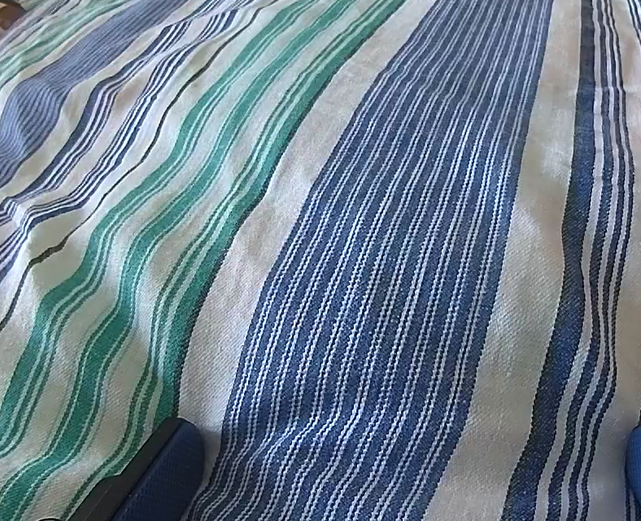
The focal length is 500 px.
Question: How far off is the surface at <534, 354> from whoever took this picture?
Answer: Estimated at 3.7 in.

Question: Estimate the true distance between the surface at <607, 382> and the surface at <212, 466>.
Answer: They're about 3.3 in apart.

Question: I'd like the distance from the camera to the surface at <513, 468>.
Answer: Somewhere near 3.2 in.

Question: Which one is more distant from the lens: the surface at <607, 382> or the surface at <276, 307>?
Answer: The surface at <276, 307> sits farther back.

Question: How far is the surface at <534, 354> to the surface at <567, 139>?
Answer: Just about 2.9 in.

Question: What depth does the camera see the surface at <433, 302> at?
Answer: 4.1 in from the camera.

